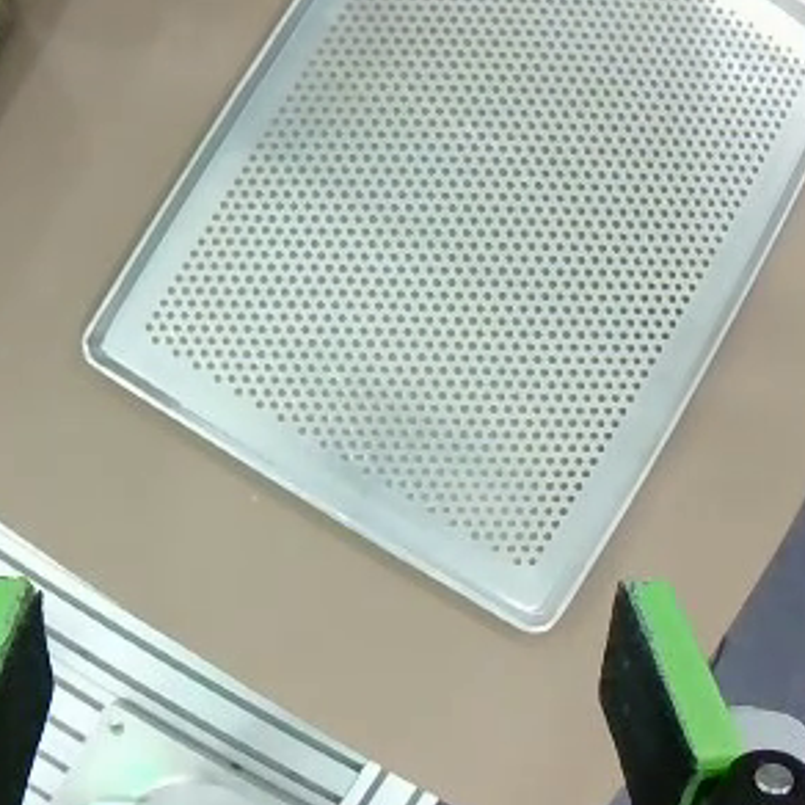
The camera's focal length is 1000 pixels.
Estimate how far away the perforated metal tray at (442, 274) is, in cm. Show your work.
True size ≈ 30.9 cm
Opposite edges: (255, 65), (716, 347)
Apparent size = √((716 − 255)² + (347 − 65)²) = 540 px
Distance from the camera = focal length × true size ÷ apparent size = 1000 × 30.9 ÷ 540 = 57.2 cm
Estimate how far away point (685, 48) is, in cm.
55.1
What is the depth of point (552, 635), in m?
0.535
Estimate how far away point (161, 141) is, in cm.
56.8
